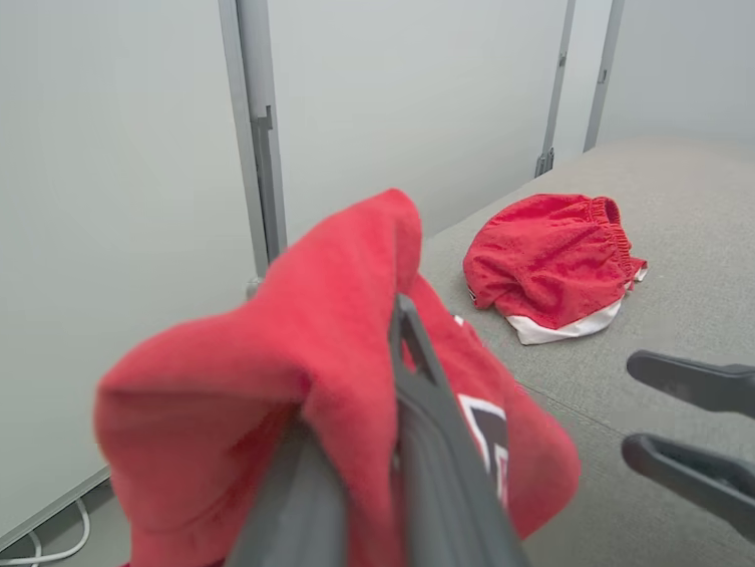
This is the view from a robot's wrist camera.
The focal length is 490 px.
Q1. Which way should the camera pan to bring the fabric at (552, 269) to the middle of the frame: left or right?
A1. right

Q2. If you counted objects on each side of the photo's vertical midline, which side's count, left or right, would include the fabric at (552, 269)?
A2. right

